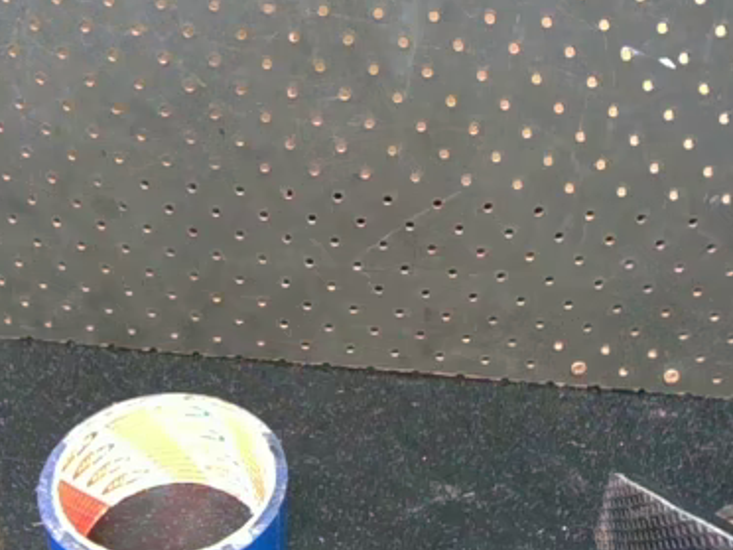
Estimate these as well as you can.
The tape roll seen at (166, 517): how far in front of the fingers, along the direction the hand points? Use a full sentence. The forward distance from the fingertips along the tool axis to the tape roll seen at (166, 517) is 12.6 cm.
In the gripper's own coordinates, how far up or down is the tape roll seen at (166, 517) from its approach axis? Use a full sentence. The up/down move of the end effector in its own frame that lines it up with the tape roll seen at (166, 517) is 14.6 cm down.
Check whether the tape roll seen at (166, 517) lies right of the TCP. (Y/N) N
